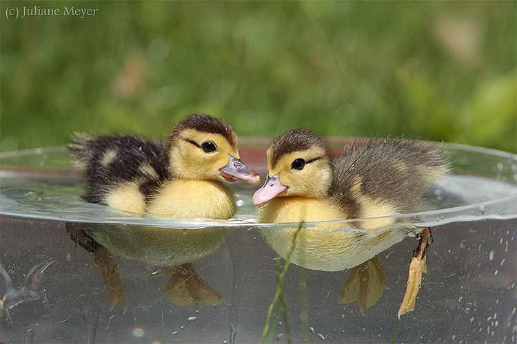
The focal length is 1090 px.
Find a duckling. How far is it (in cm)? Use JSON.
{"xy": [342, 195], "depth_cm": 65.0}
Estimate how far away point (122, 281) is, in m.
0.620
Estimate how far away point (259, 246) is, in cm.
61.3
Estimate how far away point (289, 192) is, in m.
0.640
